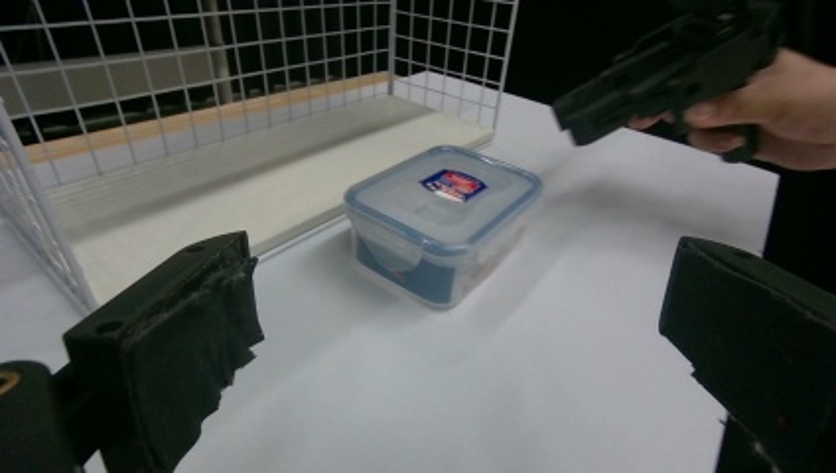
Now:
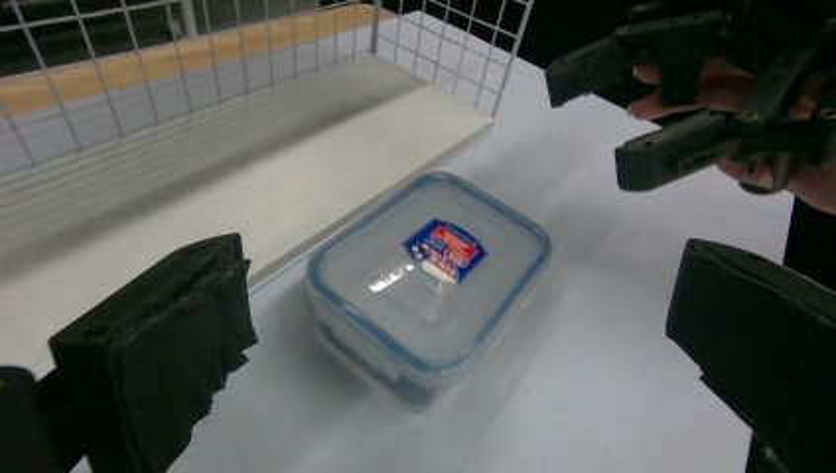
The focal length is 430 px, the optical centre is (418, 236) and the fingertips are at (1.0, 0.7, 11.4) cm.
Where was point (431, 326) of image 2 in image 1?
[444, 223]
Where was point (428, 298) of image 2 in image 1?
[441, 209]
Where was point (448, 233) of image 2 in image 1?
[455, 176]
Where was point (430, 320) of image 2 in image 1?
[444, 221]
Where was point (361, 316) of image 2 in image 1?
[388, 218]
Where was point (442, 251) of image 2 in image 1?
[451, 185]
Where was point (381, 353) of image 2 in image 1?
[404, 242]
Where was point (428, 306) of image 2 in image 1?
[442, 213]
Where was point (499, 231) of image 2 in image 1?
[497, 175]
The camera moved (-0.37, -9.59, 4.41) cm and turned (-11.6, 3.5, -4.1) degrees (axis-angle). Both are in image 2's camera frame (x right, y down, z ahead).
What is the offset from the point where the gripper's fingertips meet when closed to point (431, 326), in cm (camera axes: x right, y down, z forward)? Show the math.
In image 1: (444, 223)
Lens distortion: small
Corrected for the turn = (444, 223) rotated by (11.6, -3.5, 4.1) degrees = (422, 135)
Shift in y = 135 - 326 = -191 px
Pixels from centre = 135 - 236 = -101 px
Depth = (focal length * move down - pixels from centre * move ahead) / shift = (430 * (-9.59) - (-101) * 4.41) / (-191) = (-4123.7 - (-445.41)) / (-191) = -3678.29 / (-191) = 19.3 cm
Right of the camera = (x - centre x) * depth / focal length = (431 - 418) * 19.3 / 430 = 0.6 cm
Down from the camera = (y - centre y) * depth / focal length = (326 - 236) * 19.3 / 430 = 4.0 cm
Offset = (right, down, depth) - fingertips = (0.6, 4.0, 19.3) - (1.0, 0.7, 11.4) = (-0.4, 3.3, 7.9) cm
Would the fingertips close on that exact spot? no
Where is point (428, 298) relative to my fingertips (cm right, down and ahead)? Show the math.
In image 1: (441, 209)
Lens distortion: small
Corrected for the turn = (441, 209) rotated by (11.6, -3.5, 4.1) degrees = (420, 120)
Shift in y = 120 - 298 = -178 px
Pixels from centre = 120 - 236 = -116 px
Depth = (focal length * move down - pixels from centre * move ahead) / shift = (430 * (-9.59) - (-116) * 4.41) / (-178) = (-4123.7 - (-511.56)) / (-178) = -3612.14 / (-178) = 20.3 cm
Right of the camera = (x - centre x) * depth / focal length = (428 - 418) * 20.3 / 430 = 0.5 cm
Down from the camera = (y - centre y) * depth / focal length = (298 - 236) * 20.3 / 430 = 2.9 cm
Offset = (right, down, depth) - fingertips = (0.5, 2.9, 20.3) - (1.0, 0.7, 11.4) = (-0.5, 2.2, 8.9) cm
Would the fingertips close on that exact spot? no
